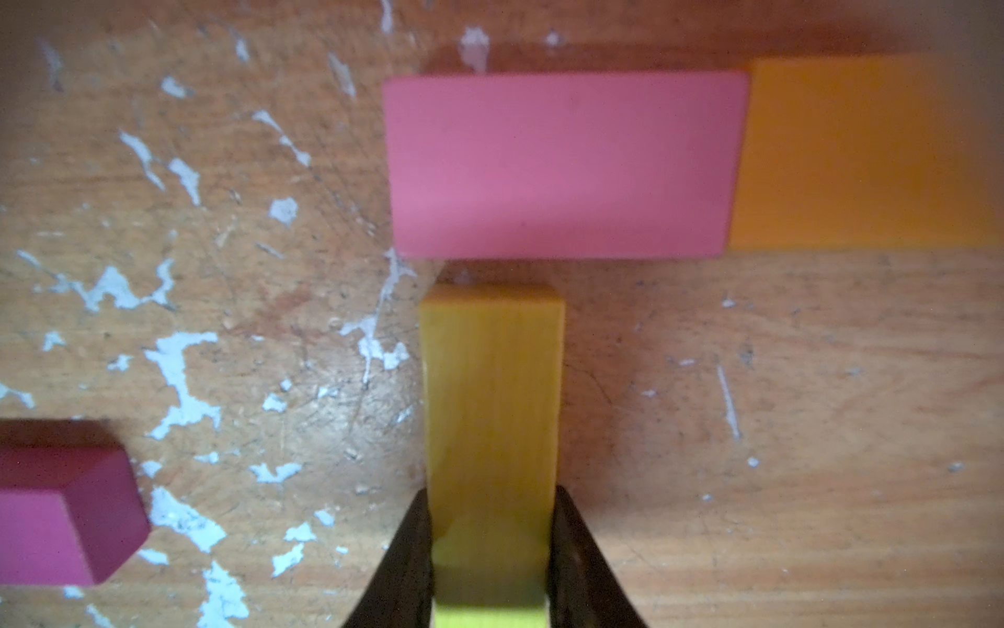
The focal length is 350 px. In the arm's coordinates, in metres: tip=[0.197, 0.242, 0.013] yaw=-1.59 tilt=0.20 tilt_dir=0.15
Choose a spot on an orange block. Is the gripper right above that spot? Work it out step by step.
Orange block: at (864, 153)
Going straight down, the gripper lands at: (494, 509)
Error right in the picture ~ 0.065 m
Error up in the picture ~ 0.083 m
Picture right, in the arm's axes = (cos(yaw), sin(yaw)) = (cos(-1.59), sin(-1.59)) = (-0.019, -1.000)
Picture up, in the arm's axes = (-sin(yaw), cos(yaw)) = (1.000, -0.019)
Move = error right * picture right + error up * picture up = 0.065 * (-0.019, -1.000) + 0.083 * (1.000, -0.019) = (0.082, -0.067) m
Target = tip + move = (0.197, 0.242) + (0.082, -0.067) = (0.279, 0.175) m
Distance to move = sqrt(0.082**2 + (-0.067)**2) = 0.106 m
Lined up (within 0.02 m)? 0.106 >= 0.02, so no
